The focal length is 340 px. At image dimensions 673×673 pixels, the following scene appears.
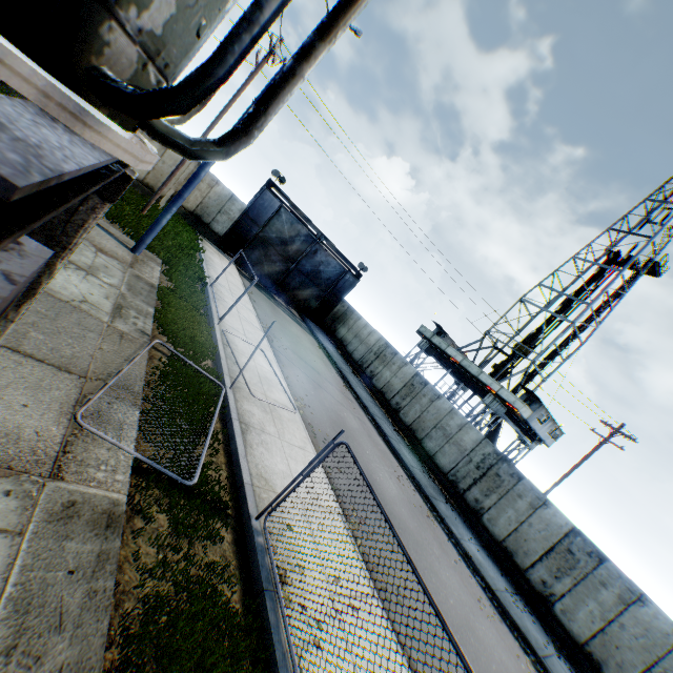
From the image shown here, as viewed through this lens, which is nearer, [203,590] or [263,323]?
[203,590]

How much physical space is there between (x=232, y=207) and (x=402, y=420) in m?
18.3

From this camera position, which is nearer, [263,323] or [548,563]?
[548,563]

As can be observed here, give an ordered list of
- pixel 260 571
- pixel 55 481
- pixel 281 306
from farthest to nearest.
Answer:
pixel 281 306, pixel 260 571, pixel 55 481

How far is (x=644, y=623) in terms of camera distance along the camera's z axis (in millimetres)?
11023

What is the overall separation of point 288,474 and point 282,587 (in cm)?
275

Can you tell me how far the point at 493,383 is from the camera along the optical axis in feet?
89.8

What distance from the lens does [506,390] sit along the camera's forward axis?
2641 centimetres

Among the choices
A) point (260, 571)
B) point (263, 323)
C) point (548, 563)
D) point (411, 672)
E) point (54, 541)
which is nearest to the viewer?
point (54, 541)

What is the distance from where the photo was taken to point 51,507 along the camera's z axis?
367cm

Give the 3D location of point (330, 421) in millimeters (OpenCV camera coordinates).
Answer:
(-230, 3371, 13398)

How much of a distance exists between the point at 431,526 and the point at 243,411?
29.0 ft

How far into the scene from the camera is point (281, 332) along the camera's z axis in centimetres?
1902

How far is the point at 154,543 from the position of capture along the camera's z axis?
170 inches

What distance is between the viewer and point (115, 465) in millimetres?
4641

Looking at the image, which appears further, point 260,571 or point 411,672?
point 411,672

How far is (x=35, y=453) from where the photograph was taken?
13.1ft

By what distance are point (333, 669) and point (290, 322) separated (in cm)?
2003

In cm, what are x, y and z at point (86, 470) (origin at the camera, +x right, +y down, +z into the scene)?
(-318, 171, 429)

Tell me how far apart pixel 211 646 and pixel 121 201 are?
1562cm

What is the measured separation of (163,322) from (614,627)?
1752cm

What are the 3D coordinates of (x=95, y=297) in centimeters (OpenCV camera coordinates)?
(-541, -88, 754)

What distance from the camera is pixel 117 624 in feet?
11.4
